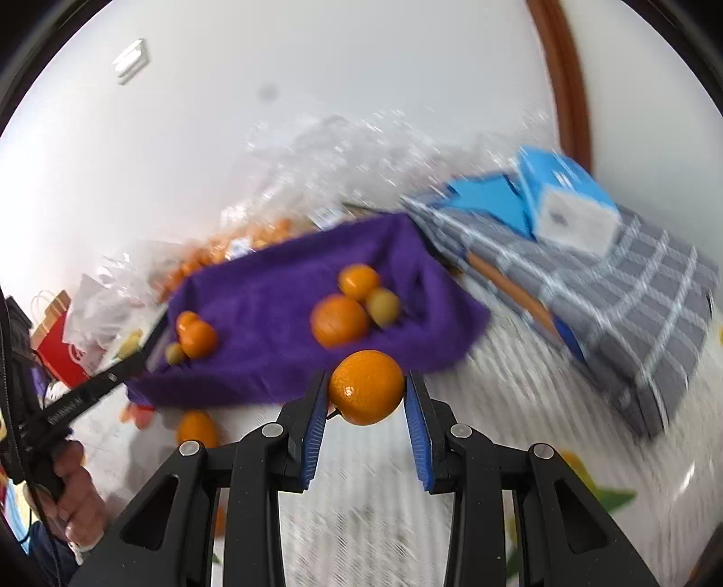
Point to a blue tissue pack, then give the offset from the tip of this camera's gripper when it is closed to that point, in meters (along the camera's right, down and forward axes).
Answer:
[565, 207], offset (0.170, -0.123, 0.055)

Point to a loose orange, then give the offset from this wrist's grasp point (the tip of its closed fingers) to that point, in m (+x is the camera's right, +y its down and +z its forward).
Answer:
(196, 428), offset (-0.123, 0.050, 0.030)

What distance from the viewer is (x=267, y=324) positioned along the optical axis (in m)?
0.265

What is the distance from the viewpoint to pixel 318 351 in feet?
0.566

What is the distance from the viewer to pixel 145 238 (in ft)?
1.567

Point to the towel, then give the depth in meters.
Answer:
(271, 306), 0.287 meters

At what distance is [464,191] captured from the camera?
0.291m

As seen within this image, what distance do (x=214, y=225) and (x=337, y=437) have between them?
0.490m

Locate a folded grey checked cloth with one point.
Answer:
[632,279]

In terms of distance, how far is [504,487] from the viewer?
0.205 ft

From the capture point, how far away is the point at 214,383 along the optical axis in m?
0.184

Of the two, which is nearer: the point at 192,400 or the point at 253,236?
the point at 192,400

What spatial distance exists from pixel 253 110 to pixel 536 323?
50.9 cm

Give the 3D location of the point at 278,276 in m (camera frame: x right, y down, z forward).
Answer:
(-0.111, -0.040, 0.336)

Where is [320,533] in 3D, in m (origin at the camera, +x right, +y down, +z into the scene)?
(-0.025, 0.124, 0.114)

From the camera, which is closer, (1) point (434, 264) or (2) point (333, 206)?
(1) point (434, 264)

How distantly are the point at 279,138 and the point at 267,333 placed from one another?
35.1 centimetres

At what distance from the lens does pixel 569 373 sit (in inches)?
5.67

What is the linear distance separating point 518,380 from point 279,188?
438mm

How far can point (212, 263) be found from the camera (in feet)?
1.459

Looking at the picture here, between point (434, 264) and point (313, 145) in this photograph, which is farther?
point (313, 145)
